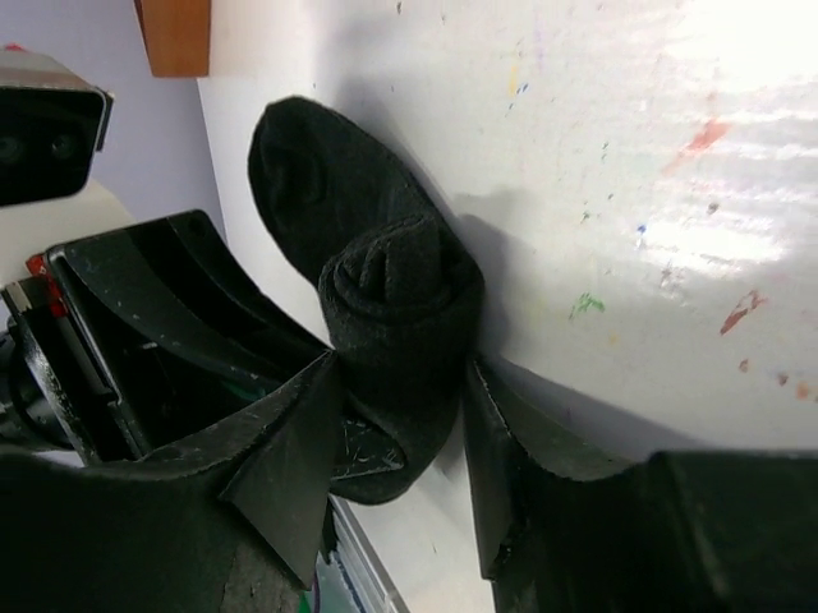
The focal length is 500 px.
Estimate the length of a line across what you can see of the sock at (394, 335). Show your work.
Real span ≈ 12.1 cm
Edges: (334, 112), (429, 464)
Span in the image = √((429 - 334)² + (464 - 112)²) = 365 px
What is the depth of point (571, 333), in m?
0.11
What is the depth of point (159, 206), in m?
0.61
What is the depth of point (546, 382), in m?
0.12
